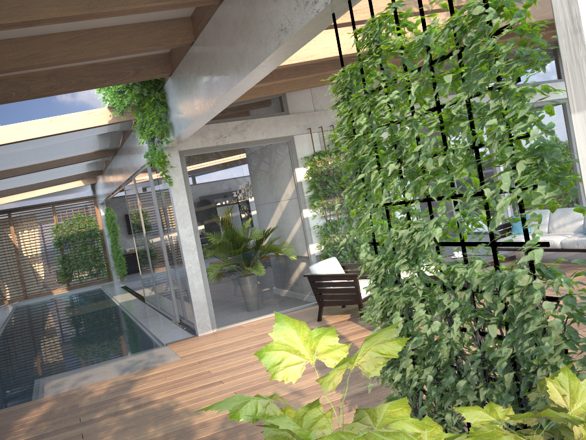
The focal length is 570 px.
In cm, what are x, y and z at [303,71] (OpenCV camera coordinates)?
(14, -195, 749)

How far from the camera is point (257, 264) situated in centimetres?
865

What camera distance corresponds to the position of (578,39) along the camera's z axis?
187cm

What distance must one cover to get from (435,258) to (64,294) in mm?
18474

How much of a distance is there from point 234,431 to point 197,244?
13.6 feet

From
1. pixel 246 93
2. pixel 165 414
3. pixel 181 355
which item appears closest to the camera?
pixel 165 414

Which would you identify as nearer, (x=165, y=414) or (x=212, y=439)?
(x=212, y=439)

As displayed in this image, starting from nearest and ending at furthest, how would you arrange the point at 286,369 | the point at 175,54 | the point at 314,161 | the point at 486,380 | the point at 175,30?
1. the point at 286,369
2. the point at 486,380
3. the point at 175,30
4. the point at 175,54
5. the point at 314,161

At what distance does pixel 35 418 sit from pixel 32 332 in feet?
23.1

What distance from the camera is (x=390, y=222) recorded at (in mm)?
3146

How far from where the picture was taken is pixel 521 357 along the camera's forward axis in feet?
7.69

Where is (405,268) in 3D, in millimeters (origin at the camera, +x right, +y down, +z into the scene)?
(583, 253, 2984)

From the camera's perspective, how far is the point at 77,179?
55.1ft

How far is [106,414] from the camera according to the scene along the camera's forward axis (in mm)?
5450

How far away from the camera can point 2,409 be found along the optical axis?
664 cm

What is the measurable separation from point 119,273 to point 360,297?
526 inches

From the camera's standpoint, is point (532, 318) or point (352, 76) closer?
point (532, 318)

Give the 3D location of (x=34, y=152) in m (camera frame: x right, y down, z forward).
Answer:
(-5.01, -1.31, 11.11)

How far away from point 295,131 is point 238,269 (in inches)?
90.6

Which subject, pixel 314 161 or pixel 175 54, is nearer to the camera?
pixel 175 54

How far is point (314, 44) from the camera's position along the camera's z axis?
21.7ft

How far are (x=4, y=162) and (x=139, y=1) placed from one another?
8.03 meters

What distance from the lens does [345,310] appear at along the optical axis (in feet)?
26.7
